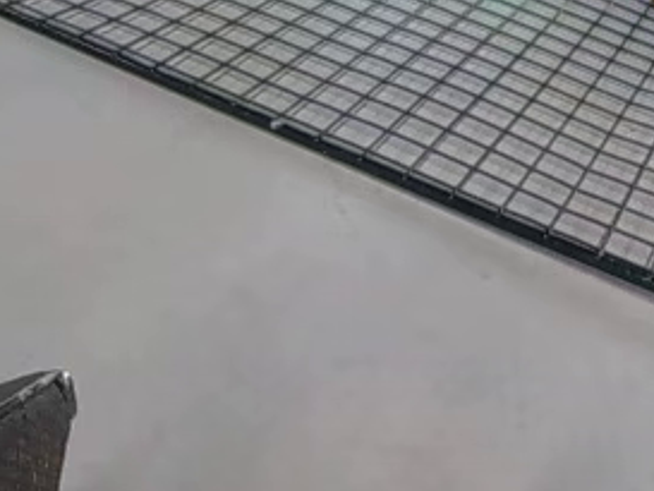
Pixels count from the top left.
**Quick one: the surface at (200, 73) nearer the lens than the surface at (243, 204)? Answer yes or no.**
No.

**Tell me if the surface at (554, 152) is farther away than the surface at (123, 223). Answer yes or no.**
Yes.

**For this image, determine the depth of the surface at (549, 85). In millimetres, please. A rough figure will do.**
Around 295 mm.

**Along the viewing direction, how far away is the surface at (528, 228)? In millimetres, please. A rough figure will do.**
Around 225 mm.

